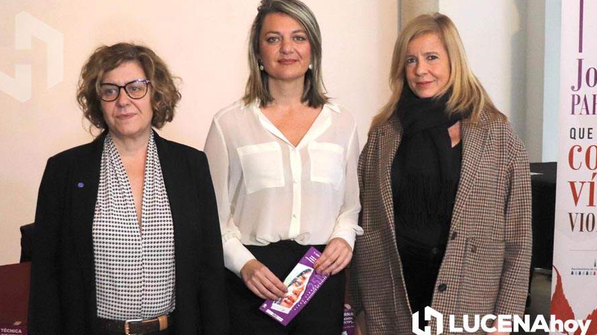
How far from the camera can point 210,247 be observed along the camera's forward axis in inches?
75.8

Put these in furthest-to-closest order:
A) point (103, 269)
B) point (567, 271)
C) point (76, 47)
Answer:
point (76, 47), point (567, 271), point (103, 269)

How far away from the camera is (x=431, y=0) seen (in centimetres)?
491

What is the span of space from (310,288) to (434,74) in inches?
33.8

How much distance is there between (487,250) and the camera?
83.7 inches

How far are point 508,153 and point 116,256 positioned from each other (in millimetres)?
1320

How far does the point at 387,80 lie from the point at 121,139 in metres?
3.64

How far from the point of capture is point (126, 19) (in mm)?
4921

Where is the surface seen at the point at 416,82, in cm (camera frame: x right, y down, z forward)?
(42, -30, 223)

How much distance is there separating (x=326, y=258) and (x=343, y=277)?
0.54 ft

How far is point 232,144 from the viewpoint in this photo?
2090mm

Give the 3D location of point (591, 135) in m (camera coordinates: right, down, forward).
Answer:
(1.41, -0.15, 3.05)

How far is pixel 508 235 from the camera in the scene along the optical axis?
2138 mm

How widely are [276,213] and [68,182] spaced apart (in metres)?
0.65

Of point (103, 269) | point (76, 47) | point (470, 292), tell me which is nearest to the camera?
point (103, 269)

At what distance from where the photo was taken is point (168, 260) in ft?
6.06

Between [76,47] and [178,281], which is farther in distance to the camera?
[76,47]

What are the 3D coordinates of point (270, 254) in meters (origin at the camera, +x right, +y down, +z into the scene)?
(-0.09, 0.28, 2.05)

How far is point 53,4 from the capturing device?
191 inches

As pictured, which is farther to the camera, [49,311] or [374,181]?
[374,181]

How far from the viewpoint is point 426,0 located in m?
4.89

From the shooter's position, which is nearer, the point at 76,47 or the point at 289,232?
the point at 289,232

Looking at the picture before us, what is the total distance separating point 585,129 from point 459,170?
1.24 m
